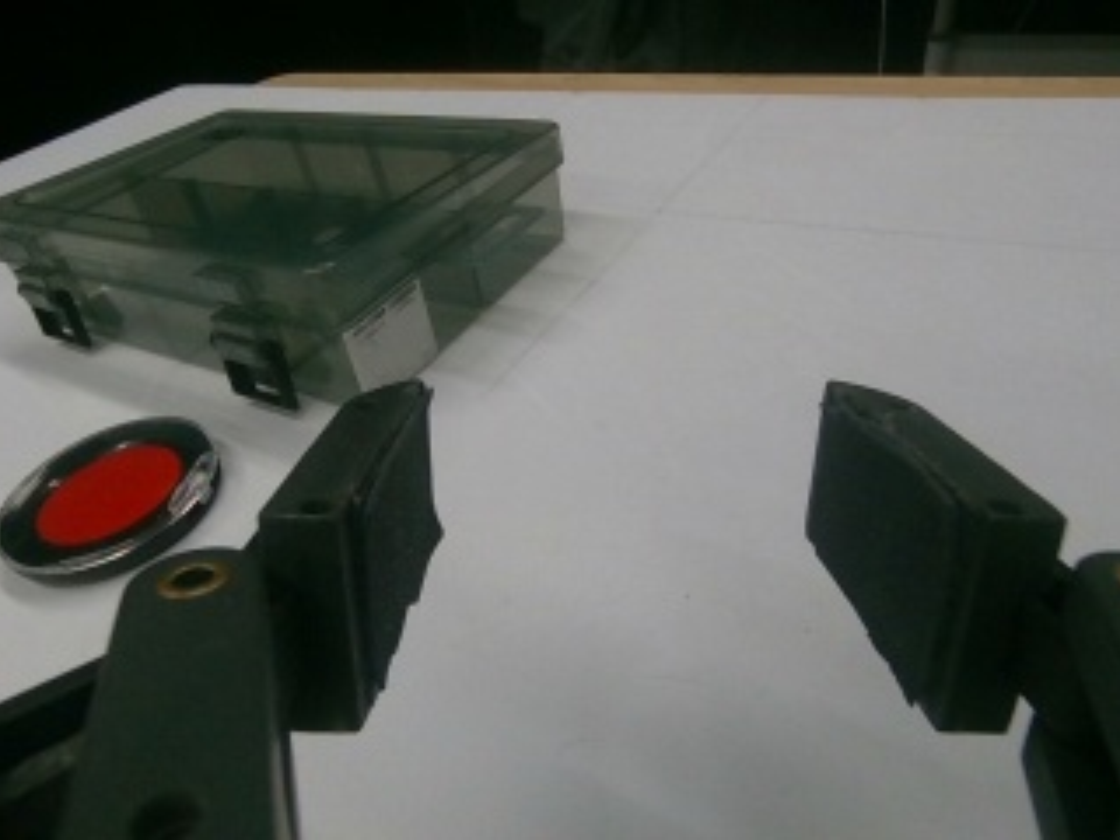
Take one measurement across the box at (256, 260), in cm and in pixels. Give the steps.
Actual size ≈ 20.9 cm
Edge pixels: (1, 260), (537, 260)
Apparent size = 537 - 1 = 536 px
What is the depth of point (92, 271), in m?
0.270
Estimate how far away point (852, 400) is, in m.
0.094
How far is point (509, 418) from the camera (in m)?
0.229
